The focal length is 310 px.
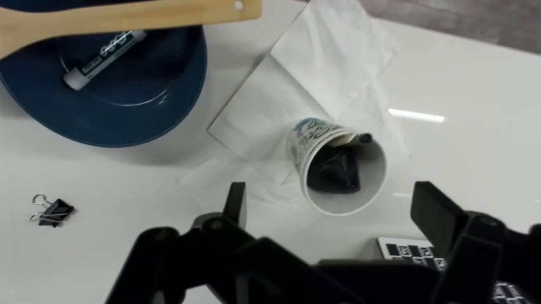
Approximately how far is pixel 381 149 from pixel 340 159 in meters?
0.044

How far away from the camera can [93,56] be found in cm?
31.3

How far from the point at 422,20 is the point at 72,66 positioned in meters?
1.416

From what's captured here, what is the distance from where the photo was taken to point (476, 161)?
49.2cm

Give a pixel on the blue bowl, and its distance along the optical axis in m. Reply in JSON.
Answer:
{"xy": [122, 126], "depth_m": 0.326}

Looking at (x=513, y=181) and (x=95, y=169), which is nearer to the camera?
(x=95, y=169)

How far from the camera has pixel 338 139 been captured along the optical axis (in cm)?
30.6

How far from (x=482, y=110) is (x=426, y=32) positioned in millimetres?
159

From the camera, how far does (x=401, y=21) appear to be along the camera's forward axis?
4.336 feet

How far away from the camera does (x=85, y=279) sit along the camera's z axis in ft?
1.365

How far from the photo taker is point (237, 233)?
0.360ft

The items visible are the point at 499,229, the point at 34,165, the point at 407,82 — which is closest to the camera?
the point at 499,229

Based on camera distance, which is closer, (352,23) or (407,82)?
(352,23)

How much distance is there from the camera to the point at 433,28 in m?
1.365

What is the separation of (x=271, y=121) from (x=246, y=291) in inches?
12.14

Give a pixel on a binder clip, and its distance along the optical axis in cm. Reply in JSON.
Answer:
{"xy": [55, 213], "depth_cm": 37.3}

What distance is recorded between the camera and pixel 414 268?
0.309 feet

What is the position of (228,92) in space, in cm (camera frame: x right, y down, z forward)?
(-5.3, -7.3, 37.2)

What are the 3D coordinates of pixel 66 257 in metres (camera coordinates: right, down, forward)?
(-0.266, 0.134, 0.400)

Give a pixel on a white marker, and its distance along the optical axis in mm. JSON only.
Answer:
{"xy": [105, 58], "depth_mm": 314}
